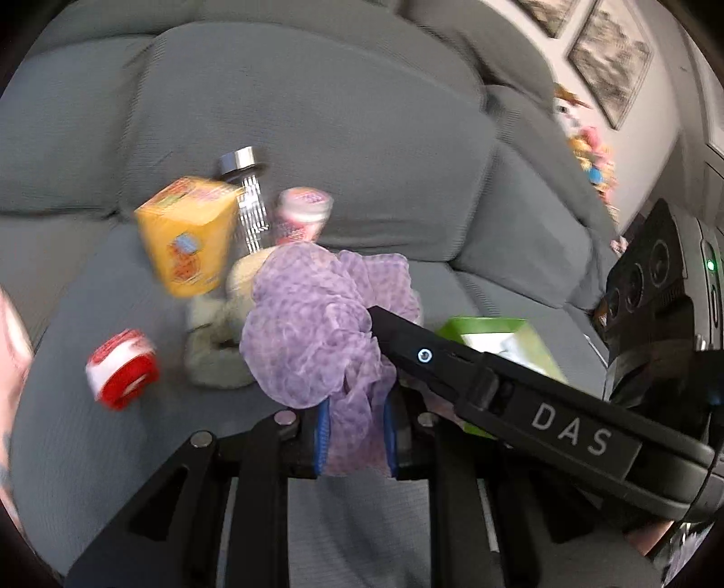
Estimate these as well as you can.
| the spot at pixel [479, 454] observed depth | 0.066m |
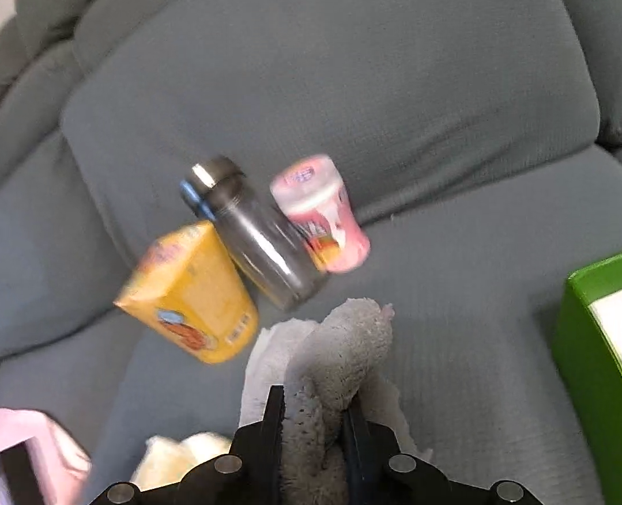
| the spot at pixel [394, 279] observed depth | 0.321m |
